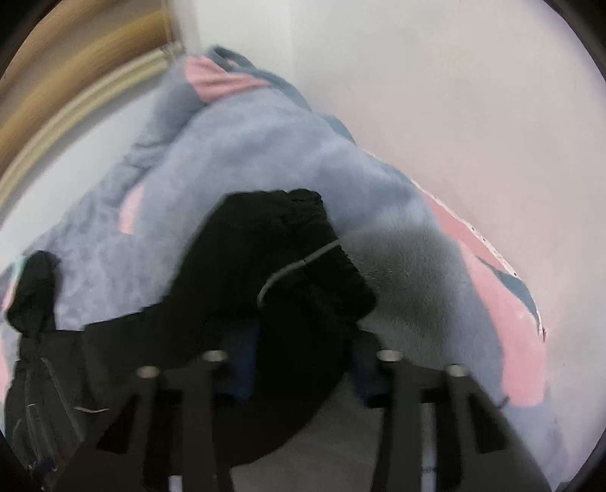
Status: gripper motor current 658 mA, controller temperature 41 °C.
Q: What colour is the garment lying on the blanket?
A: Black
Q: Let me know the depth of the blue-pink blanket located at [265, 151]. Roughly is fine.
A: 166 millimeters
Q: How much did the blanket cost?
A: The photograph cannot reveal this.
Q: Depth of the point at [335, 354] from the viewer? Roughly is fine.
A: 93 millimeters
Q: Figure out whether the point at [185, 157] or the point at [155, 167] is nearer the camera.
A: the point at [185, 157]
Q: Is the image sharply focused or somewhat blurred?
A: Somewhat blurred
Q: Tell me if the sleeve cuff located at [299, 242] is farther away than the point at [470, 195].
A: no
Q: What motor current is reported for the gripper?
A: The reported gripper motor current is 658 mA.
